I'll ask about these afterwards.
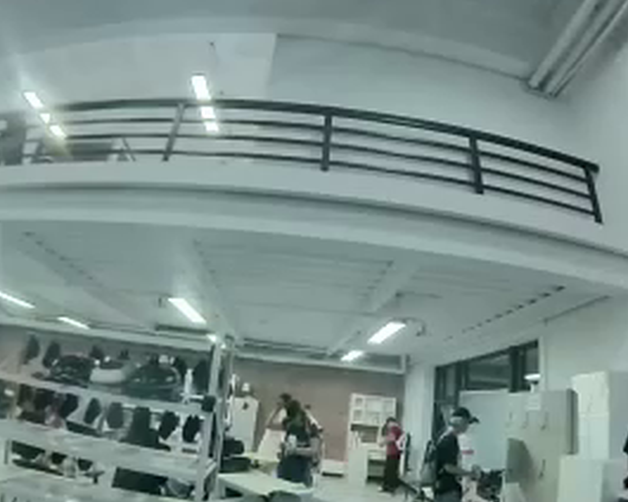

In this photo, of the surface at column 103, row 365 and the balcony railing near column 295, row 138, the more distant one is the balcony railing near column 295, row 138.
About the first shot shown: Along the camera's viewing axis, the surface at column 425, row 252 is 2.49 metres out.
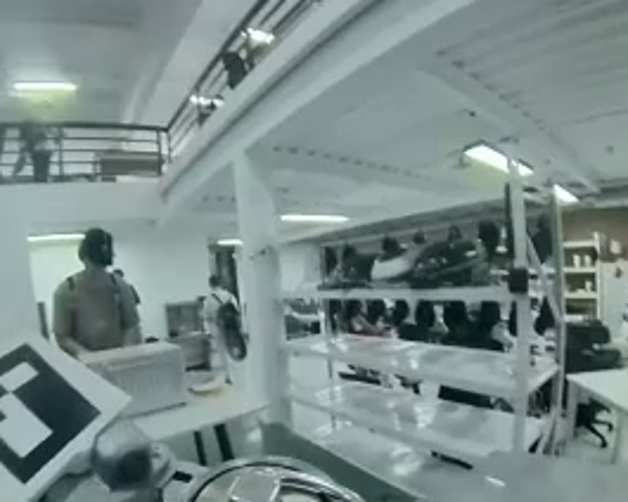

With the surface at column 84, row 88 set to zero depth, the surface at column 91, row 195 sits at -1.39 metres.
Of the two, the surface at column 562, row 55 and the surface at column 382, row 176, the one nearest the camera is the surface at column 562, row 55.
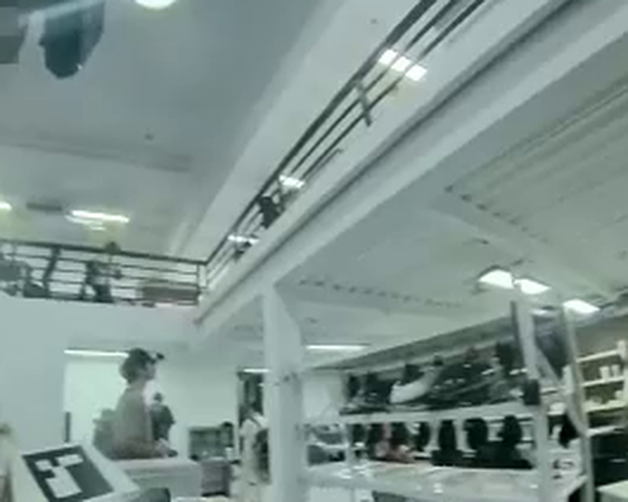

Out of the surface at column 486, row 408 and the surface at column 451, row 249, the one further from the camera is the surface at column 451, row 249.
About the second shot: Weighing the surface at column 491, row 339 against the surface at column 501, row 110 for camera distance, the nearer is the surface at column 491, row 339.
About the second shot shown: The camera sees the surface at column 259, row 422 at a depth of 3.01 metres.
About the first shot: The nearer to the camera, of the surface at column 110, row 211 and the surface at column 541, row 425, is the surface at column 110, row 211.
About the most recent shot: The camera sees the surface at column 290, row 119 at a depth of 5.19 metres.
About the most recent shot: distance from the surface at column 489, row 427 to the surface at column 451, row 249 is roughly 1.82 metres
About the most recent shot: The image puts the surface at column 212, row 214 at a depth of 6.94 metres.
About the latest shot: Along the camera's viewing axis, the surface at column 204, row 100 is 4.57 metres out.
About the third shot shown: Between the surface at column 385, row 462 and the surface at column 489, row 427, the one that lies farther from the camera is the surface at column 385, row 462.
